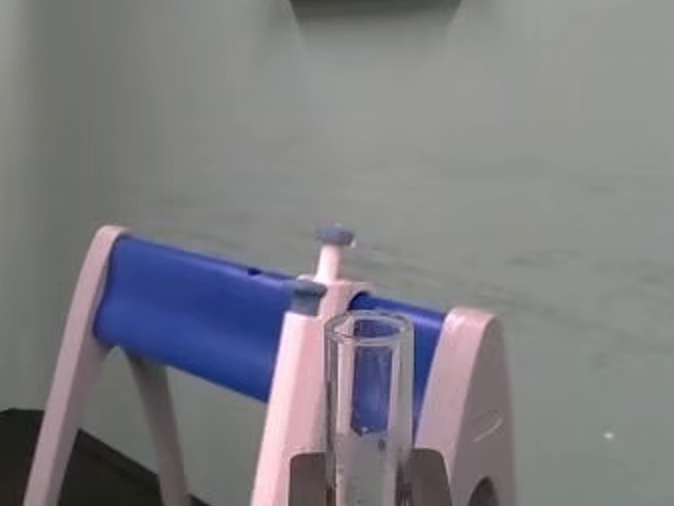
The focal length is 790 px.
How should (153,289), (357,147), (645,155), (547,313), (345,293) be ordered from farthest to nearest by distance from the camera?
1. (357,147)
2. (547,313)
3. (645,155)
4. (153,289)
5. (345,293)

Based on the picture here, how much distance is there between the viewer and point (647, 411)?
2.372 feet

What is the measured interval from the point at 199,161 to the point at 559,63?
0.539 meters

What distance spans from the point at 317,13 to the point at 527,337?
1.444ft

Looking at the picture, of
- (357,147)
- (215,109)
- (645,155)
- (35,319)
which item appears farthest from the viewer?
(35,319)

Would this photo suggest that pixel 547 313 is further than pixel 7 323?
No

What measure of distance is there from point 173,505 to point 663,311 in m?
0.446

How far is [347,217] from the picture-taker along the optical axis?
92.6 cm

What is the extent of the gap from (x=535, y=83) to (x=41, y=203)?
969 millimetres

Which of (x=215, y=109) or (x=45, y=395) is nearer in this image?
(x=215, y=109)

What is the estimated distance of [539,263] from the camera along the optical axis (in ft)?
2.530

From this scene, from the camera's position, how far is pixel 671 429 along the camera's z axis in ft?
2.336

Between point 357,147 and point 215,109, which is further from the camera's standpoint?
point 215,109

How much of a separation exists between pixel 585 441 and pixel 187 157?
0.643 m

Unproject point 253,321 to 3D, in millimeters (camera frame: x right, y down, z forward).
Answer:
(-47, 38, 445)

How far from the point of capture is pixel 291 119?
37.93 inches

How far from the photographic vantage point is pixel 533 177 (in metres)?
0.763

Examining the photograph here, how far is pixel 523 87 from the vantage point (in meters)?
0.756

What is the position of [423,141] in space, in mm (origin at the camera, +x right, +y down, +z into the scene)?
(92, -120, 840)

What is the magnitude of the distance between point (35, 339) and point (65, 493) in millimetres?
805

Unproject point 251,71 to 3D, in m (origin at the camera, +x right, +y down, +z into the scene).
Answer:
(-0.111, -0.234, 0.998)

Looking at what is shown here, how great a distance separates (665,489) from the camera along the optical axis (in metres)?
0.723

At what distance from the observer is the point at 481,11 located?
774 millimetres
